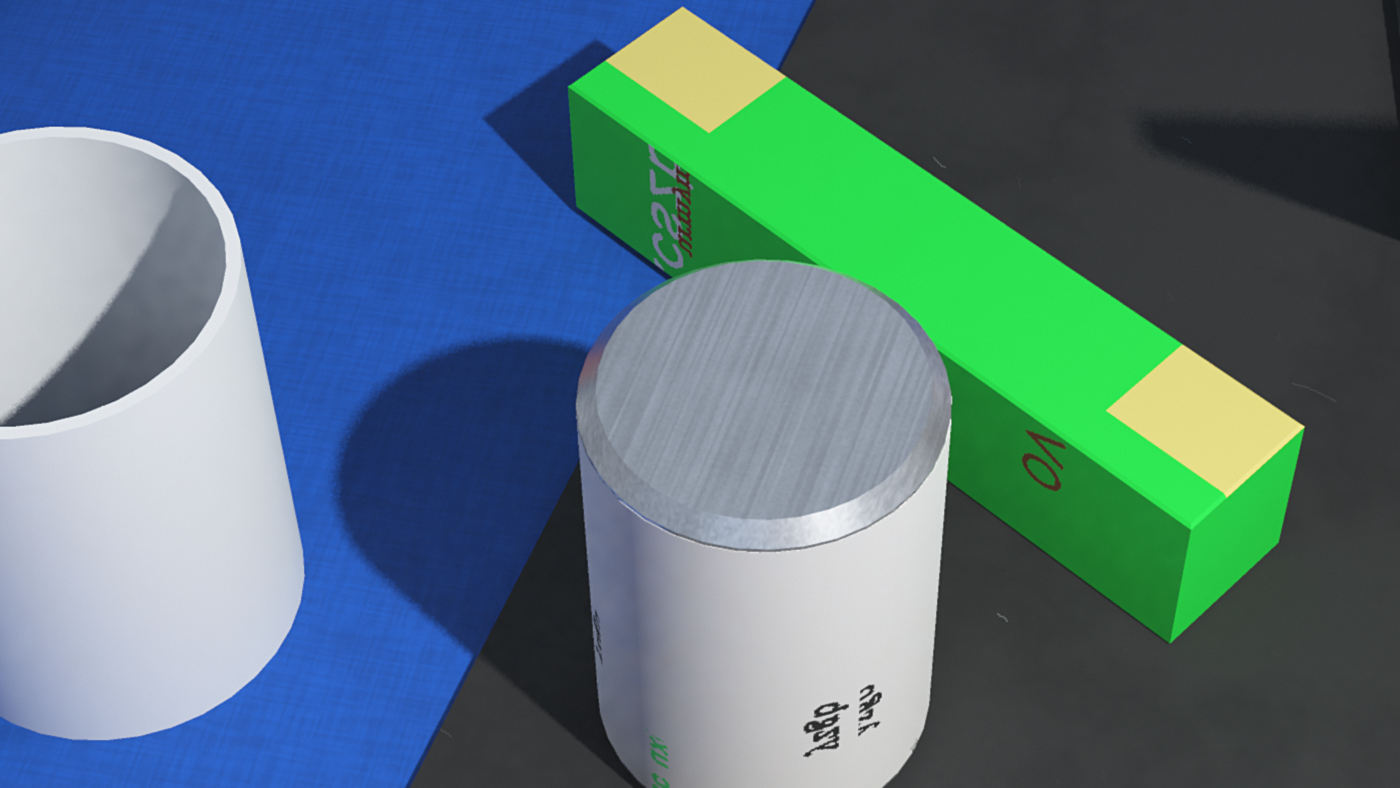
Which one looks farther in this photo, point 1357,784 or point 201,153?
point 201,153

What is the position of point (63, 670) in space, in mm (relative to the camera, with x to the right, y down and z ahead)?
(-138, 60, 641)

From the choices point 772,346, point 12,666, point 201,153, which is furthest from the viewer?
point 201,153

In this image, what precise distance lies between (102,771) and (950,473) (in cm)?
20.7

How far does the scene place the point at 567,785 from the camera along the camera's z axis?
2.130 ft

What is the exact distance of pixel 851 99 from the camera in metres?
0.783

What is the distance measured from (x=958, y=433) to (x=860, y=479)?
12.5 cm

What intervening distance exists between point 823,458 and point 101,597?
6.41 inches

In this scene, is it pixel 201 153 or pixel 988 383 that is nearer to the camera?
pixel 988 383

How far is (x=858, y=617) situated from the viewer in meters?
0.583

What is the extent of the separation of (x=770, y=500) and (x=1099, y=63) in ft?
0.891

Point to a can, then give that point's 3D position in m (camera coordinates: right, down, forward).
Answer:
[763,527], at (0.012, 0.025, 0.557)

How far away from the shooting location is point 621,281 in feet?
2.452

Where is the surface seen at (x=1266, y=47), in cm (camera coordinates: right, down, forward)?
(15.3, -9.3, 79.3)

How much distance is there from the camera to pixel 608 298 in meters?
0.744

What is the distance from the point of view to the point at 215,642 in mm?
652

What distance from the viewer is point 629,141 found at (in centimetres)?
71.9

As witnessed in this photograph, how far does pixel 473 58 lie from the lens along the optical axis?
80.0cm
